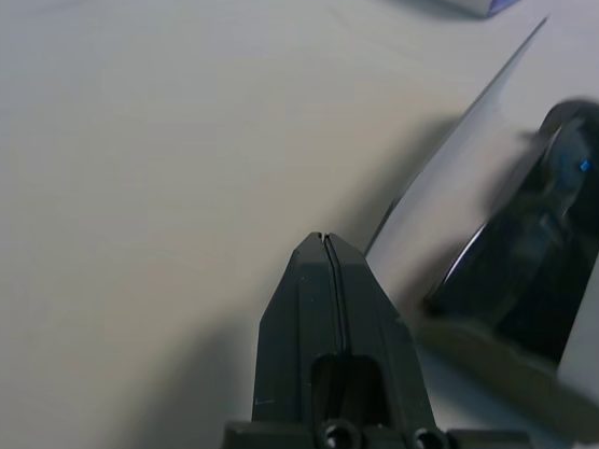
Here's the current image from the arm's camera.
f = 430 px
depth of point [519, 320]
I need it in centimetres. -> 13.7 cm
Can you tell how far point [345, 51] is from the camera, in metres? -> 0.304 m
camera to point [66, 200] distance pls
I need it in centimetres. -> 20.3 cm
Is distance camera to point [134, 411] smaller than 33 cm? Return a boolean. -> True
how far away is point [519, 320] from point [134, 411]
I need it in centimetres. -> 13.1 cm
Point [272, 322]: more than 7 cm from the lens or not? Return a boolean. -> True
